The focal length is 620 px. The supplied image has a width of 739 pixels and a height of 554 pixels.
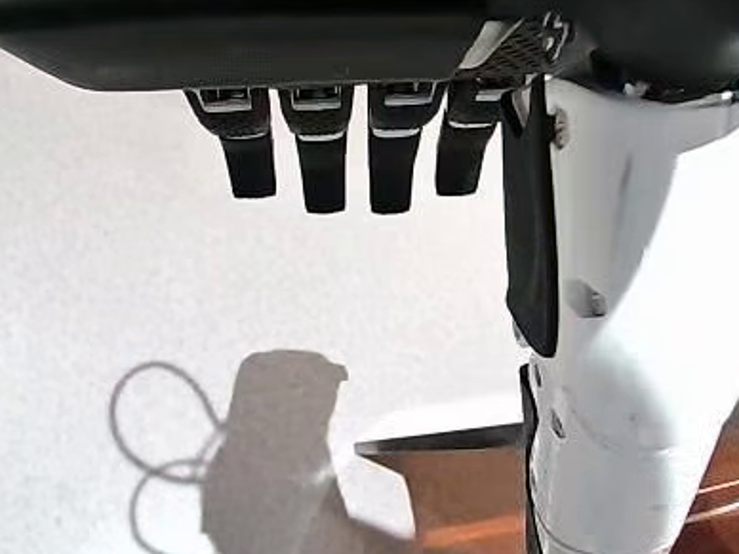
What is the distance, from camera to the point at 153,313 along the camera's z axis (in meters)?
0.542

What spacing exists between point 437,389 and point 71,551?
318 mm

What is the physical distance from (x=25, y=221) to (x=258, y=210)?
21.1 cm

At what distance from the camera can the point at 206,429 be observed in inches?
20.07

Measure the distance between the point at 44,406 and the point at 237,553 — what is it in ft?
0.628

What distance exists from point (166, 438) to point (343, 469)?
0.480ft

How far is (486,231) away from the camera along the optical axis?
66.0 cm

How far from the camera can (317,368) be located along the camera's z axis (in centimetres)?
55.4

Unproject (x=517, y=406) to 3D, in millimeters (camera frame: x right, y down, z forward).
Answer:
(136, 119, 581)

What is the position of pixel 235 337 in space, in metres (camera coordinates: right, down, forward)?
(-0.120, 0.054, 0.549)

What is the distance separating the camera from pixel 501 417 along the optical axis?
0.574m

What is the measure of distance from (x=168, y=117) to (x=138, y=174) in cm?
7.8

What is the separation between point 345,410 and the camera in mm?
542

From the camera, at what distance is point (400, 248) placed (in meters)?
0.629

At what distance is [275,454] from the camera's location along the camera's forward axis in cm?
51.3

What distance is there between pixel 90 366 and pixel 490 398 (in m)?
0.352

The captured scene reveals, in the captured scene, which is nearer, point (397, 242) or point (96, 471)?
point (96, 471)

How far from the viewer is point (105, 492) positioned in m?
0.474

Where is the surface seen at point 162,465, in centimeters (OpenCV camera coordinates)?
(-16.3, 14.8, 49.0)
